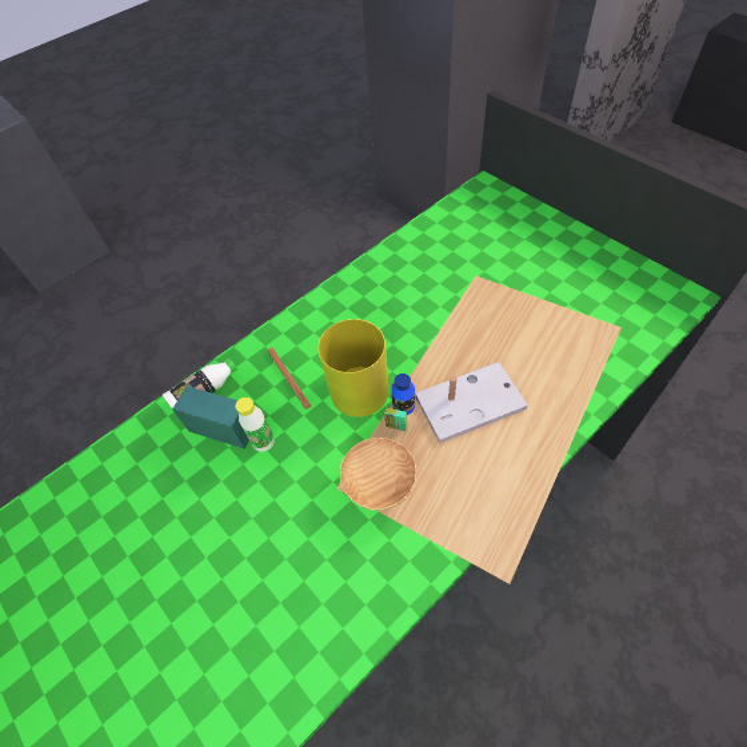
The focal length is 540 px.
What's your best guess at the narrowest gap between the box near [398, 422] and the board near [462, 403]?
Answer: 4 centimetres.
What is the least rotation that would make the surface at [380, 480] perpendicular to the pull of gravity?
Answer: 0°.
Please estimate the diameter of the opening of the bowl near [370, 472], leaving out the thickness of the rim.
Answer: 13 centimetres.
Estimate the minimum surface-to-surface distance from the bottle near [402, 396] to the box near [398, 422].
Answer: 2 centimetres.
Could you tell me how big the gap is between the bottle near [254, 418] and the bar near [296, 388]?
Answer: 8 centimetres.
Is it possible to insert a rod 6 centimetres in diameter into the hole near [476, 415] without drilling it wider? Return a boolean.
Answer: False
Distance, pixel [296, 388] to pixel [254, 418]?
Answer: 17 centimetres.
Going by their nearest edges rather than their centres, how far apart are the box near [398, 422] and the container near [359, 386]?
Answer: 3 centimetres.
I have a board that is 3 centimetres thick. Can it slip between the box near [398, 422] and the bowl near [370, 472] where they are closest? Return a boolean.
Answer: True
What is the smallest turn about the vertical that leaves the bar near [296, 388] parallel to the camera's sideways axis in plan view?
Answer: 58°.
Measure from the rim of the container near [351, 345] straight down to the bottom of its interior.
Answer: 15 centimetres.
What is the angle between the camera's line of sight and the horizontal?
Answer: 56°.
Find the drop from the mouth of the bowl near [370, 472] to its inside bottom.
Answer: 6 centimetres.
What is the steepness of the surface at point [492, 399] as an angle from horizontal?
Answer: 0°.
